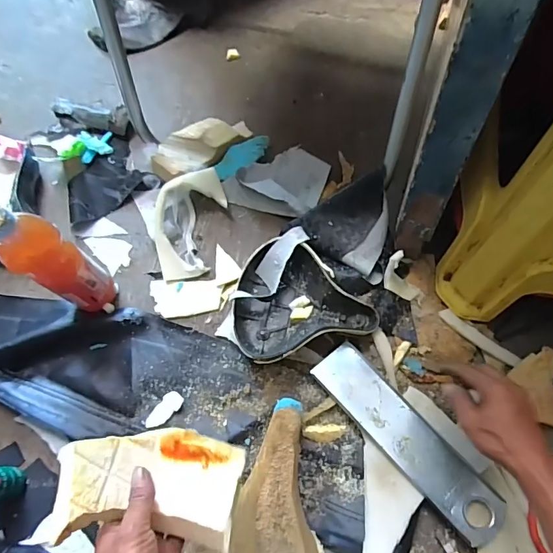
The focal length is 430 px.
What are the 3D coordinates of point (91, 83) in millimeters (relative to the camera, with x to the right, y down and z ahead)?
(-342, -354, 886)

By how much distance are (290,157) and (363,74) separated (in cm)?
24.6

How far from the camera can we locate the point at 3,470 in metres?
0.547

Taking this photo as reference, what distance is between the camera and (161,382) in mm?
616

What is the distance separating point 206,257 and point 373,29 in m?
0.556

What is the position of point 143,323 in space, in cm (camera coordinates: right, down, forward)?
(-19.6, 7.5, 65.3)

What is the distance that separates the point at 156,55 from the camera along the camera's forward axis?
87.3 centimetres

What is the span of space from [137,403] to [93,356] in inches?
3.95

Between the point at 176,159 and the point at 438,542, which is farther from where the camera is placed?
the point at 176,159

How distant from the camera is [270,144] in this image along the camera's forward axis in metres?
0.775

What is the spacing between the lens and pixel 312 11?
0.933 meters

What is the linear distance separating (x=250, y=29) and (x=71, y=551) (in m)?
0.932

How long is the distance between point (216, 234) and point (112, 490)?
42.4 cm

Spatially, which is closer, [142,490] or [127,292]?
[142,490]

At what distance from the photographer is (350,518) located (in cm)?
51.6

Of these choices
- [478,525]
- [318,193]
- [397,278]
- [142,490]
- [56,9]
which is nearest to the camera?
[142,490]

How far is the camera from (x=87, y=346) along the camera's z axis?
64.6 centimetres

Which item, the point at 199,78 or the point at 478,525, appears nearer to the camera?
the point at 478,525

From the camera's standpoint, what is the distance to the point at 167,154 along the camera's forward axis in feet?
2.377

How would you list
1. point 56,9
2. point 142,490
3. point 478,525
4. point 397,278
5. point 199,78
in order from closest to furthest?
point 142,490, point 478,525, point 397,278, point 199,78, point 56,9

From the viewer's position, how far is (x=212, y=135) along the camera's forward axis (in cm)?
74.9

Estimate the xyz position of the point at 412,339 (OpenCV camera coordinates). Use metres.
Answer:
(0.202, 0.095, 0.610)

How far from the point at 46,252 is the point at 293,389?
360mm
